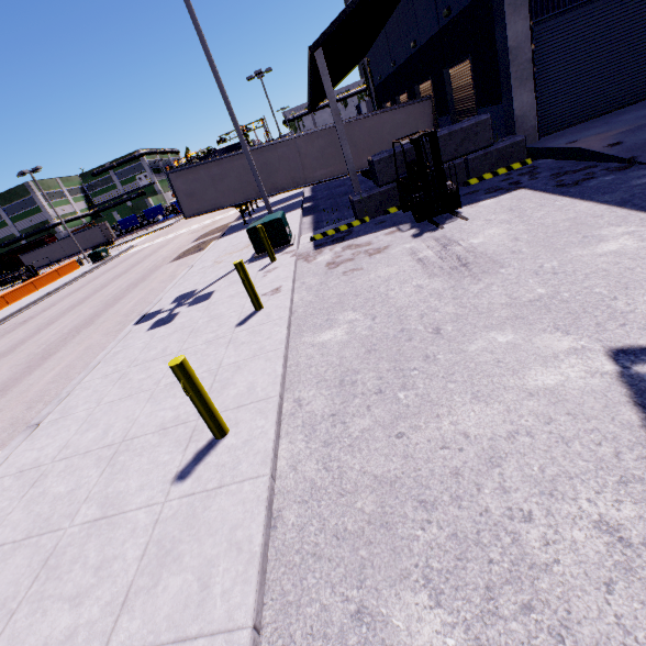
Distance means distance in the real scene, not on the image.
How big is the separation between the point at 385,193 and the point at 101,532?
38.5ft

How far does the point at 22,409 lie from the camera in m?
8.27

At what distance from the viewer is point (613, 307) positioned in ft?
14.5

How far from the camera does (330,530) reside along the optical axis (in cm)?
312

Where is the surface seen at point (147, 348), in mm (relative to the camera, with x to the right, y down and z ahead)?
(-4145, 605, 8199)

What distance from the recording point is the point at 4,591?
3494mm

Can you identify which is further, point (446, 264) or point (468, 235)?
point (468, 235)

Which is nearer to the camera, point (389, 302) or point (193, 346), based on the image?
point (389, 302)

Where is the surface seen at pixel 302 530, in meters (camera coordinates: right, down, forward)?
(-0.19, 1.87, 3.20)

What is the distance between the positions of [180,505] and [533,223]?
801cm

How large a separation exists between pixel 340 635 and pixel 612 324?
422 cm

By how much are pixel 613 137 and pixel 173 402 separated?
41.8ft

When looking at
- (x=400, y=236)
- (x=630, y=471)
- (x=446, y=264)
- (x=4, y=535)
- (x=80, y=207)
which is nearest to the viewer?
(x=630, y=471)

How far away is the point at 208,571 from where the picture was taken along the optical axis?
9.81ft

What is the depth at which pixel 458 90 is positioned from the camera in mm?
16234

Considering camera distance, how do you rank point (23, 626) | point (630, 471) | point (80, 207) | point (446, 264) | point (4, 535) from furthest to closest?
point (80, 207) > point (446, 264) > point (4, 535) > point (23, 626) > point (630, 471)

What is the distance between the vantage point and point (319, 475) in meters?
3.67

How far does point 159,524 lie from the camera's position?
11.8 ft

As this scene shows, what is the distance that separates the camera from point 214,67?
37.0 feet

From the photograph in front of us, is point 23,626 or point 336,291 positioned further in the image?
point 336,291

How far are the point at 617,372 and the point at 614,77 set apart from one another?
550 inches

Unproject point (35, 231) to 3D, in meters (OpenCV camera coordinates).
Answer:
(-56.17, -17.96, 66.80)

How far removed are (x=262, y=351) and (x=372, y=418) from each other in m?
2.71
